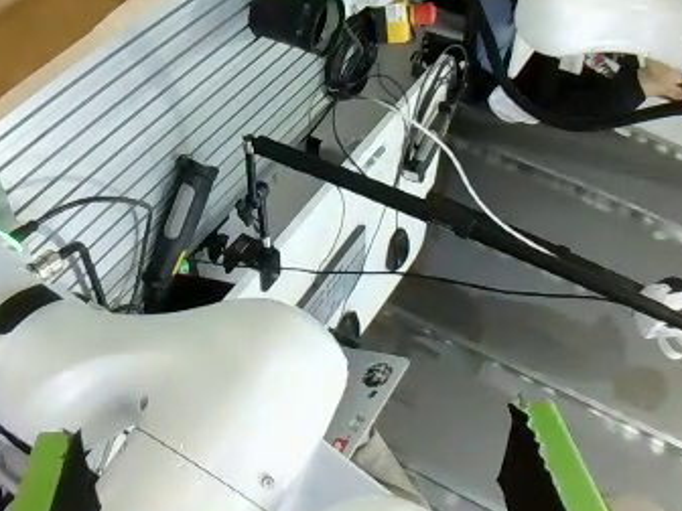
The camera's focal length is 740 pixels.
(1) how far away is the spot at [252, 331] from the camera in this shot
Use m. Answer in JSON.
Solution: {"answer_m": 0.47}
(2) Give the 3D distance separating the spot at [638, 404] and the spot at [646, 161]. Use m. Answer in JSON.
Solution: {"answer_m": 1.42}
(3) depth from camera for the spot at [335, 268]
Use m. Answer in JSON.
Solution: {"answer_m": 1.26}
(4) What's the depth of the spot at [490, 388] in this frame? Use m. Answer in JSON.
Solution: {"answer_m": 2.95}
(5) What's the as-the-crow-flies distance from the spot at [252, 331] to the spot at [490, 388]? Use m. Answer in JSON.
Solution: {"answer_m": 2.62}
